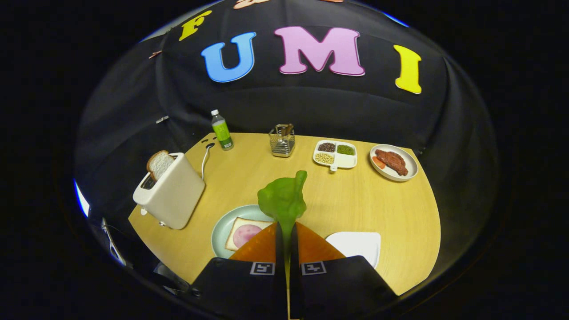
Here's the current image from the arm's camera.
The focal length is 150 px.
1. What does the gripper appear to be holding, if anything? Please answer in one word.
Lettuce
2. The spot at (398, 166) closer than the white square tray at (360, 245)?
no
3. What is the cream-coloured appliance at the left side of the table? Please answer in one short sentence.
It is a toaster.
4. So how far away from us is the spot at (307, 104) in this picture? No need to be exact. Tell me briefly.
61 centimeters.
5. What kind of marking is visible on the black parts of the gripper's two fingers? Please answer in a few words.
Black-and-white square markers
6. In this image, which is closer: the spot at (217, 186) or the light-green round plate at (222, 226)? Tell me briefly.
Closer: the light-green round plate at (222, 226)
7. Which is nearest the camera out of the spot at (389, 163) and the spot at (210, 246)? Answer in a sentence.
The spot at (210, 246) is closer.
